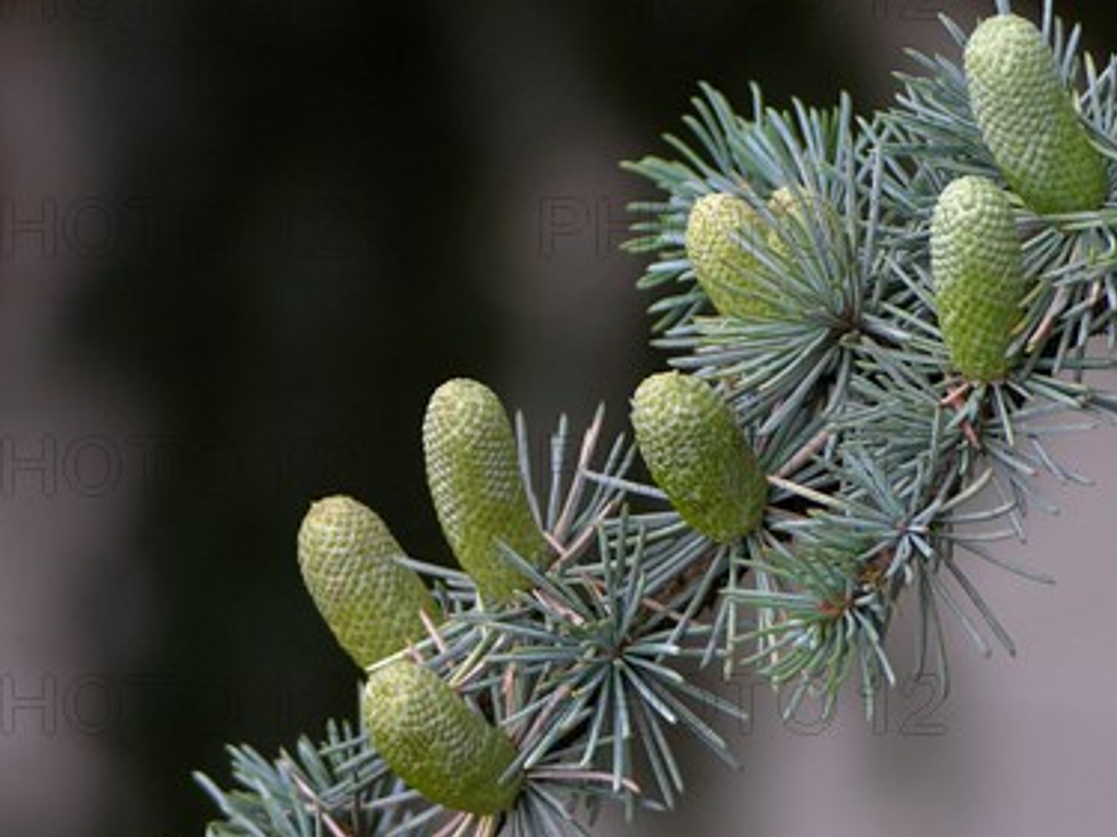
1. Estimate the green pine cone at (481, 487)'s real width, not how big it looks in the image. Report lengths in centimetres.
Roughly 1.3 centimetres.
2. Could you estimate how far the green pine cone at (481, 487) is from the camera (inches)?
Roughly 19.4 inches.
